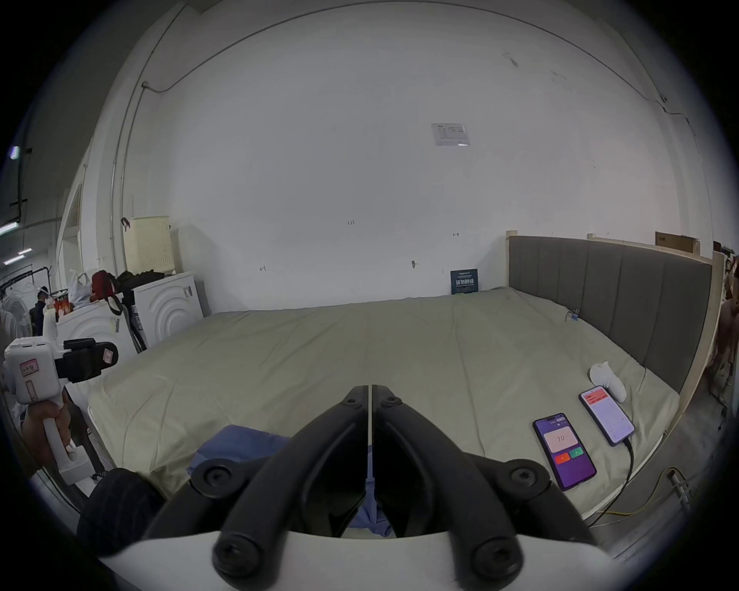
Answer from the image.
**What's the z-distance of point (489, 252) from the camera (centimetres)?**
121

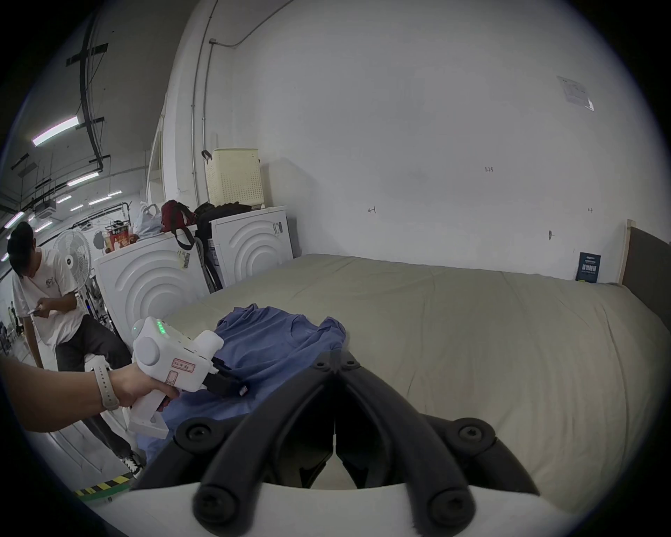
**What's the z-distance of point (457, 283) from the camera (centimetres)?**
67

